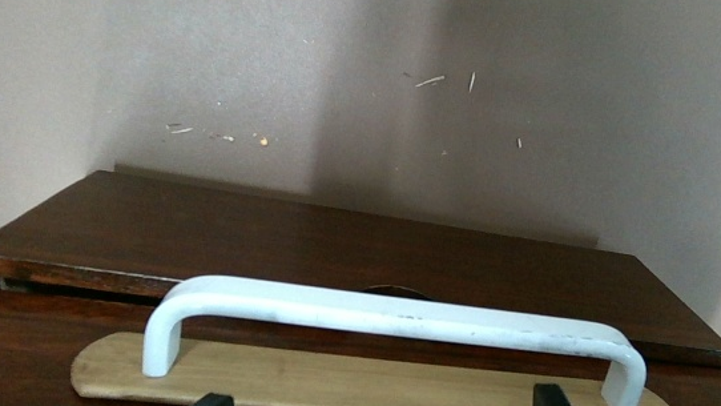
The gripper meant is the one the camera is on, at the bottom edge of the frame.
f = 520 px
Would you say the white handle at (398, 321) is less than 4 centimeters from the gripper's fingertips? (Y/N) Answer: Y.
